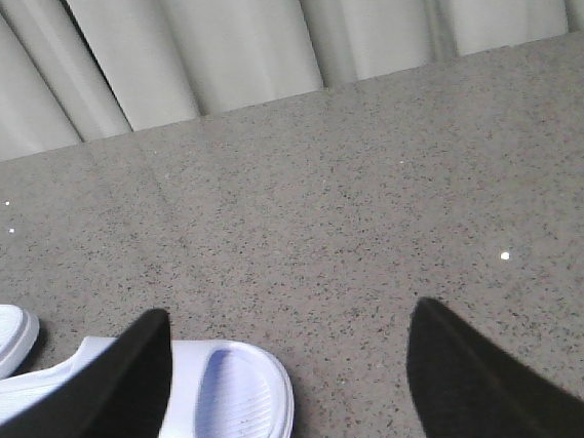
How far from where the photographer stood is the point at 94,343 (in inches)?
12.03

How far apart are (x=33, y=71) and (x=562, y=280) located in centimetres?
63.4

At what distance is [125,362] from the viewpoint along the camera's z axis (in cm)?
8.9

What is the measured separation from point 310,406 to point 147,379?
8.78 inches

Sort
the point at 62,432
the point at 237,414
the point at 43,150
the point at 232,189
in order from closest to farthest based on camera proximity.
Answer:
the point at 62,432 → the point at 237,414 → the point at 232,189 → the point at 43,150

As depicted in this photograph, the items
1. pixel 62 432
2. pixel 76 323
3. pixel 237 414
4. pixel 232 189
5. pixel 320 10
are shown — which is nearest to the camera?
pixel 62 432

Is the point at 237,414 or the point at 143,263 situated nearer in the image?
the point at 237,414

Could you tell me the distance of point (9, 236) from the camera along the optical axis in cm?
54.1

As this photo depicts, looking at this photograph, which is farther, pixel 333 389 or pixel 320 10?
pixel 320 10

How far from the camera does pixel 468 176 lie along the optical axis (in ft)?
1.399

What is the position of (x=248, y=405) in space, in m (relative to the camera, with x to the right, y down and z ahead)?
(-0.024, 0.106, 0.290)

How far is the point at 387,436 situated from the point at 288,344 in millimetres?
89

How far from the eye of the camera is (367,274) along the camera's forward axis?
36.9cm

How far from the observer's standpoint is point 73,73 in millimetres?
630

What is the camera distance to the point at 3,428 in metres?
0.072

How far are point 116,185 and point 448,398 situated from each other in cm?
53.3

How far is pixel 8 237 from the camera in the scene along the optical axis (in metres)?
0.540

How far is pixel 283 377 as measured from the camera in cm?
28.9

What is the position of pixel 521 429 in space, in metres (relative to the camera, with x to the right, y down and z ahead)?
(0.030, 0.027, 0.067)

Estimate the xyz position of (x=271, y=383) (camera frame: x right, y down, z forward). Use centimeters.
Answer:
(-1.2, 9.3, 28.9)

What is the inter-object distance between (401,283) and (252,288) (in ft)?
0.368

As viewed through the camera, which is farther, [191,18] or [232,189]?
[191,18]

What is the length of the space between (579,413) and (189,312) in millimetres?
339
